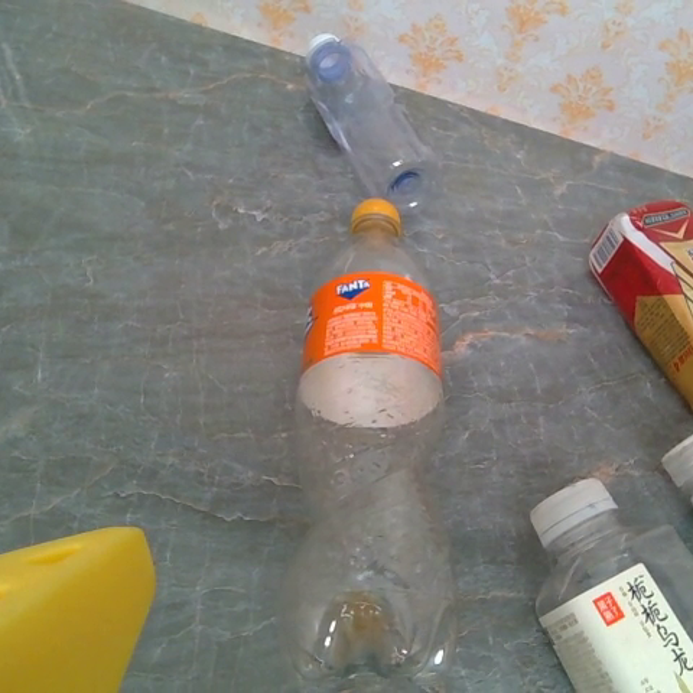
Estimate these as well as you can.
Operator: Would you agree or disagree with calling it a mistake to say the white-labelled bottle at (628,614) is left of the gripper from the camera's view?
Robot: agree
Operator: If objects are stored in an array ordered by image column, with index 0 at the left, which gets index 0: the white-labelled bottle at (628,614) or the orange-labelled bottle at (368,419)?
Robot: the orange-labelled bottle
